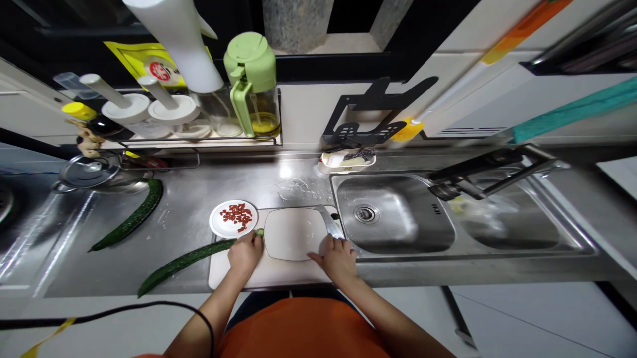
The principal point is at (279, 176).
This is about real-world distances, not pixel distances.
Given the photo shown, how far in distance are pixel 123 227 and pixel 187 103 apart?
525mm

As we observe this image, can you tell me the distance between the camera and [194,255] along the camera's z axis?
430 millimetres

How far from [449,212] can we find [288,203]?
1.835ft

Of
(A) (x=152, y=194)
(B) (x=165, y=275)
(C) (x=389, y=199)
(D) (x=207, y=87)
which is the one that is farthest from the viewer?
(C) (x=389, y=199)

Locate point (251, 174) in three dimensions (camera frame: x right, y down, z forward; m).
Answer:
(-0.107, -0.009, 0.593)

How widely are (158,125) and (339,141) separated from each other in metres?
0.409

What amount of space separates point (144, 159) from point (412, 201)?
103.0 cm

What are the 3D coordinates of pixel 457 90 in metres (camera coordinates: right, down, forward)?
(0.351, -0.223, 0.313)

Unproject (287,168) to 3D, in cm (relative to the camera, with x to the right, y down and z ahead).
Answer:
(3.0, -3.5, 60.1)

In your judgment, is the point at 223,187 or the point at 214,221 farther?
the point at 223,187

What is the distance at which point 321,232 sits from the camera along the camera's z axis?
0.464 metres

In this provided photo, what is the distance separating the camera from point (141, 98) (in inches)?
10.83

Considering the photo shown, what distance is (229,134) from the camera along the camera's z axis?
34.5 centimetres

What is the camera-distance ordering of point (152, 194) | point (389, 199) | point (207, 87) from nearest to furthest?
point (207, 87) < point (152, 194) < point (389, 199)

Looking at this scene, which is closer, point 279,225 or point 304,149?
point 279,225

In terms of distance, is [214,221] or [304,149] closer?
[214,221]

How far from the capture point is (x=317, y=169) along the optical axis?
23.63 inches

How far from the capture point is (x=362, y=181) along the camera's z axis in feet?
2.240

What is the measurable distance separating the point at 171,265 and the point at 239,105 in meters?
0.539

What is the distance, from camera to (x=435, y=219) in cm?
59.0

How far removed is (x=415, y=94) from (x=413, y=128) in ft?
0.460

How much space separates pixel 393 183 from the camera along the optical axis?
0.670m

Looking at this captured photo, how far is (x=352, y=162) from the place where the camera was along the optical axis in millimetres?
533
